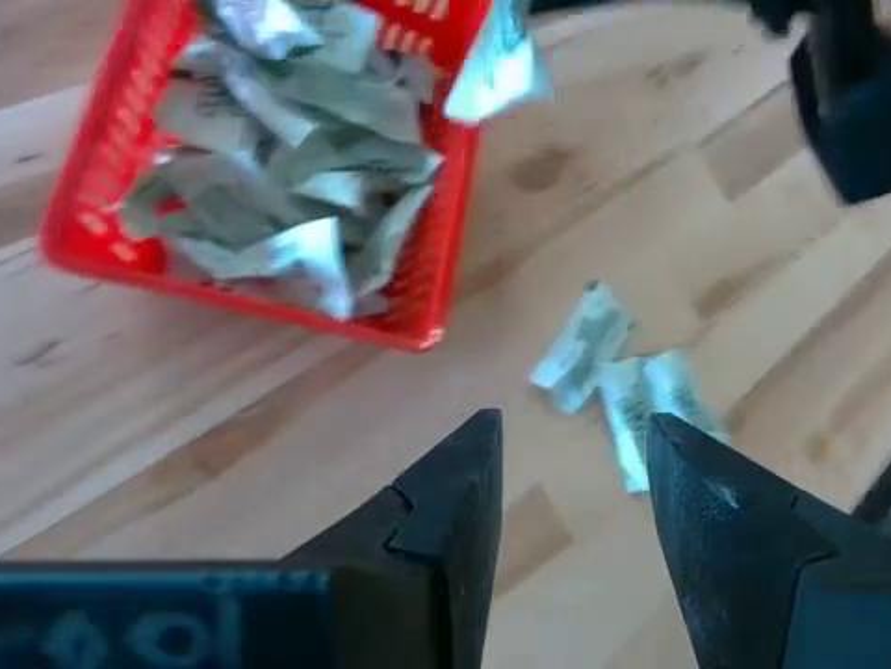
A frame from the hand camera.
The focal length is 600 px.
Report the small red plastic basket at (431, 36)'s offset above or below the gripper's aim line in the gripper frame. 3.5 in up
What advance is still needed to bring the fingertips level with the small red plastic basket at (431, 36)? 6.8 in
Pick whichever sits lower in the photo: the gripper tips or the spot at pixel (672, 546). the spot at pixel (672, 546)
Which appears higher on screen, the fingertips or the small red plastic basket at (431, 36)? the small red plastic basket at (431, 36)
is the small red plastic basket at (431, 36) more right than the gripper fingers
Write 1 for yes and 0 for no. 0
